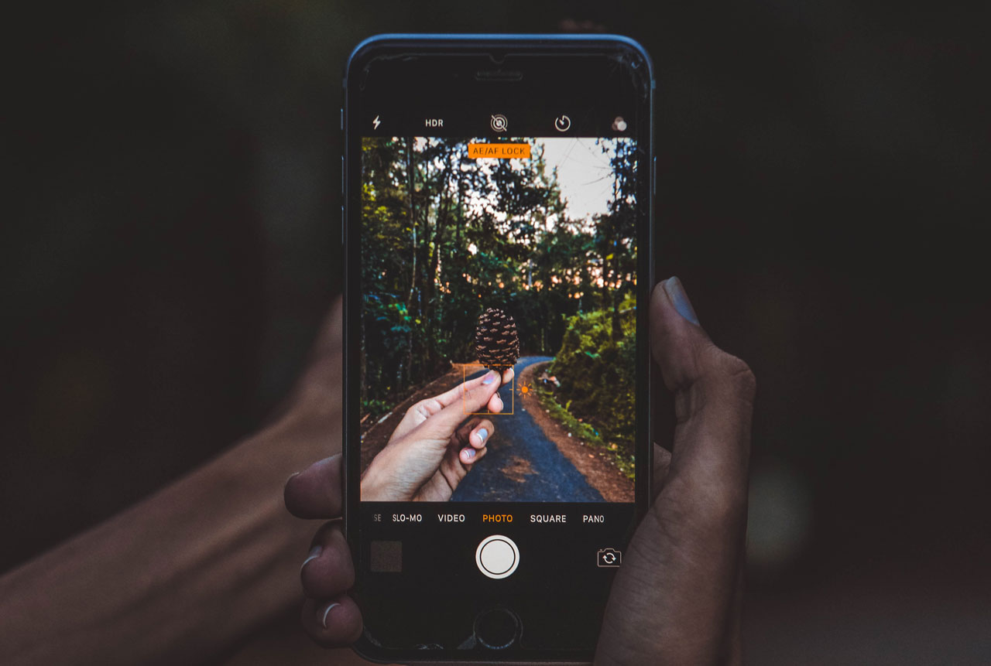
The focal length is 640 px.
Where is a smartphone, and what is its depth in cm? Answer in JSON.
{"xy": [514, 302], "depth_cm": 14.4}
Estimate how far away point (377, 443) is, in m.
0.142
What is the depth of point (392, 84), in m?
0.139
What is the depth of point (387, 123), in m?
0.139
